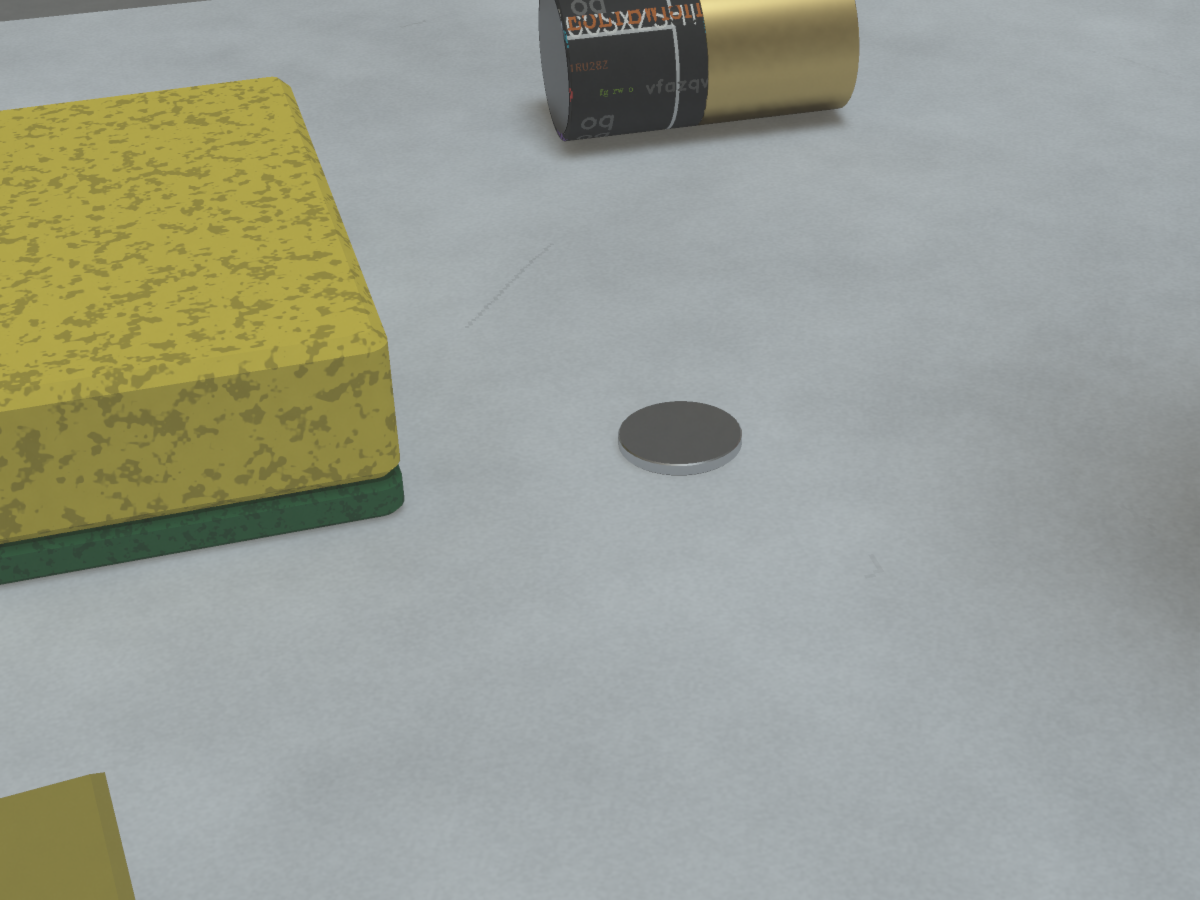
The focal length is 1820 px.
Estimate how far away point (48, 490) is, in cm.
24.5
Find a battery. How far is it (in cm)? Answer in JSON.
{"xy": [692, 61], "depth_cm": 36.5}
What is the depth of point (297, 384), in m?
0.248
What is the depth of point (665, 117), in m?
0.373
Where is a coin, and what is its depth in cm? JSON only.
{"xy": [680, 438], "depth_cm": 27.5}
